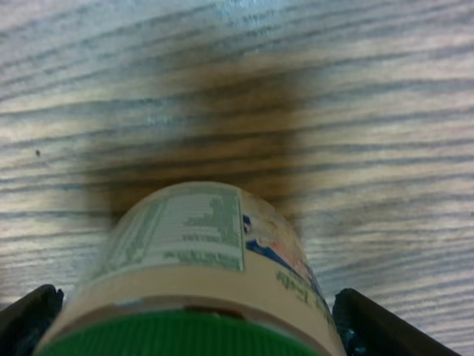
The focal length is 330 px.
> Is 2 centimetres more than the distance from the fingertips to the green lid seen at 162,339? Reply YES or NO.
NO
